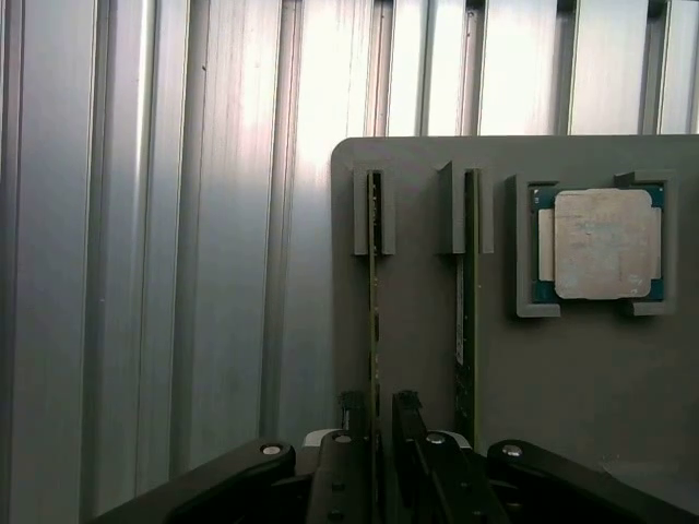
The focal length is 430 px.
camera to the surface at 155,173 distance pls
Looks like 18.7 centimetres.
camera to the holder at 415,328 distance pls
Looks like 18.1 centimetres.
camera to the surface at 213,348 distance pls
Looks like 18.8 centimetres.
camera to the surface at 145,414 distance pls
Looks like 18.9 centimetres.
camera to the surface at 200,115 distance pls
Looks like 18.7 centimetres.
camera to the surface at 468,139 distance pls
Looks like 18.1 centimetres.
